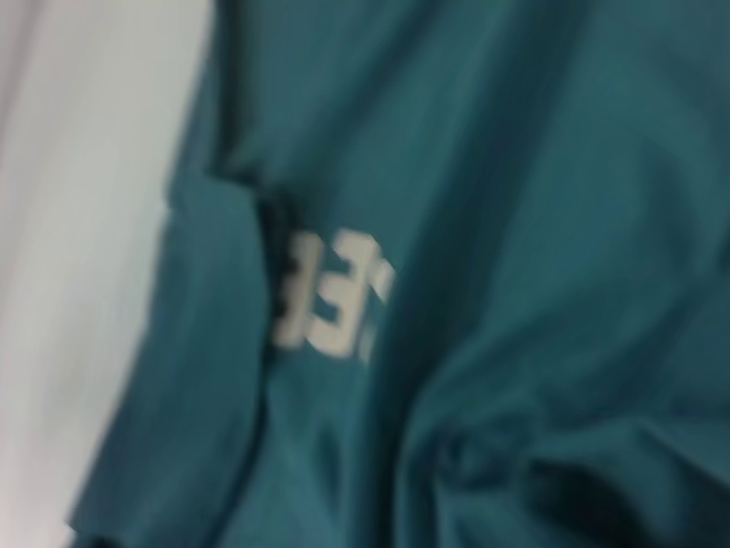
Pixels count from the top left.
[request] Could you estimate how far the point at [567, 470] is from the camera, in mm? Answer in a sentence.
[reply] In camera coordinates, the point at [567, 470] has a depth of 279 mm.
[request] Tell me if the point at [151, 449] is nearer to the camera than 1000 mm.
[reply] yes
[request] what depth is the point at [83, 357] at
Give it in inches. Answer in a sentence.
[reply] From the lens, the point at [83, 357] is about 24.6 in away.
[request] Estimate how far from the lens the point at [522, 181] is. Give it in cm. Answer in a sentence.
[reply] In this image, the depth of the point at [522, 181] is roughly 33.2 cm.
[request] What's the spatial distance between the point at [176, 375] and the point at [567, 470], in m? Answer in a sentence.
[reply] Measured point to point, the point at [176, 375] and the point at [567, 470] are 0.262 m apart.
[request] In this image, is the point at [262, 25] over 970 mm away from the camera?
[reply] no
